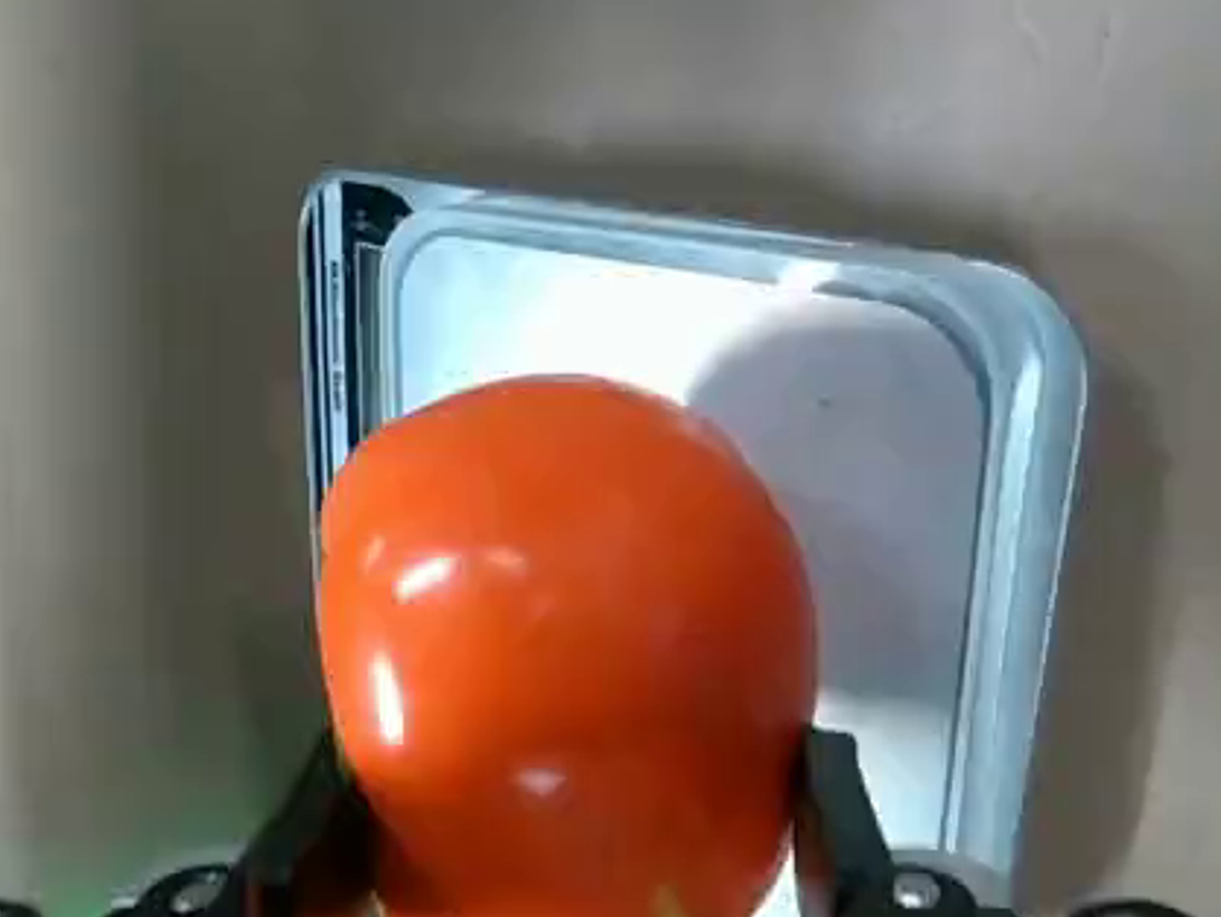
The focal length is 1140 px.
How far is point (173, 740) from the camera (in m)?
0.434
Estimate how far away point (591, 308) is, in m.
0.216
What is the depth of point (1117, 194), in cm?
19.1
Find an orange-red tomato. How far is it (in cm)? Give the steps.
Location: (568, 635)
Edges: (340, 733), (812, 638)
Span in the image = sqrt((812 - 340)^2 + (733 - 638)^2) = 481 px
Physical span ≈ 6.1 cm
Distance = focal length * physical span / span in the image = 1140 * 6.1 / 481 = 14.5 cm
